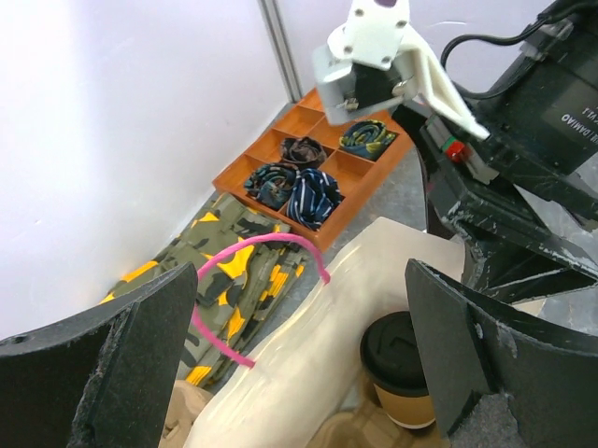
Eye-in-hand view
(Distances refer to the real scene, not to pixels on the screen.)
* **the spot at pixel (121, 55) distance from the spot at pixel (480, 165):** 571 mm.
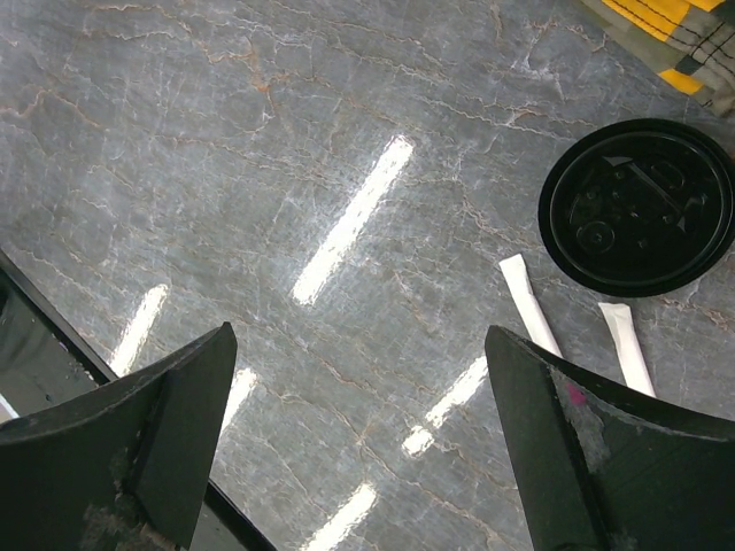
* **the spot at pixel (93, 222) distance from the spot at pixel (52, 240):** 62 mm.
